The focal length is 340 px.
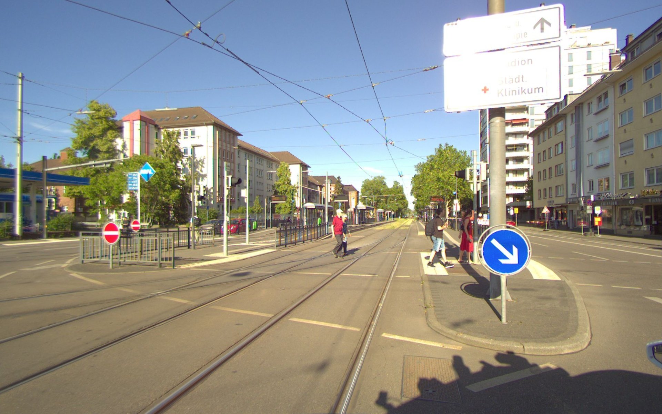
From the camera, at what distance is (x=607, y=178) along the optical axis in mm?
33688

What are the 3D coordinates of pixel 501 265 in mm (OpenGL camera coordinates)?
(2313, -740, -4673)

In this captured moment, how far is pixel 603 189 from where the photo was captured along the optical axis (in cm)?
3537

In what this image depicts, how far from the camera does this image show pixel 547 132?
48373 millimetres

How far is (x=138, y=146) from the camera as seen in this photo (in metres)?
57.0

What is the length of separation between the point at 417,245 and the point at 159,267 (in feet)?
35.1

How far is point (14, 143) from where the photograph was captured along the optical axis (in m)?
25.2

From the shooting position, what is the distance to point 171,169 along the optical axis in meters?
46.1

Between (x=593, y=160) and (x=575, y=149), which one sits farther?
(x=575, y=149)

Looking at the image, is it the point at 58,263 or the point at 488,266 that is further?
the point at 58,263

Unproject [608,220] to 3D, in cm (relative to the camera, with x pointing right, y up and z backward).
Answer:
(2704, -103, -3335)

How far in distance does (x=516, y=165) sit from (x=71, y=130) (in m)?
89.0

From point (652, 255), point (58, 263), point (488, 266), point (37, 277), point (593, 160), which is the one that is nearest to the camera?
point (488, 266)

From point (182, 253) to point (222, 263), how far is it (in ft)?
10.5

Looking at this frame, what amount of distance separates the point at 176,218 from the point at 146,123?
16.5 metres

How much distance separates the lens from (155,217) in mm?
52316

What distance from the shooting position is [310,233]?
69.5 feet

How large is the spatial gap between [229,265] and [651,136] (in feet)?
114

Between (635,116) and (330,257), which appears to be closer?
(330,257)

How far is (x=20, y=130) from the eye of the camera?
25.5m

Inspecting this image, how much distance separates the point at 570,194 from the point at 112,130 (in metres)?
66.8

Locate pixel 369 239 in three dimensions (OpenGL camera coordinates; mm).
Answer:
(2076, -1658, -19636)

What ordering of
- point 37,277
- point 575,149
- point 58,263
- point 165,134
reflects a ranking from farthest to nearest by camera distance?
point 165,134 > point 575,149 > point 58,263 > point 37,277
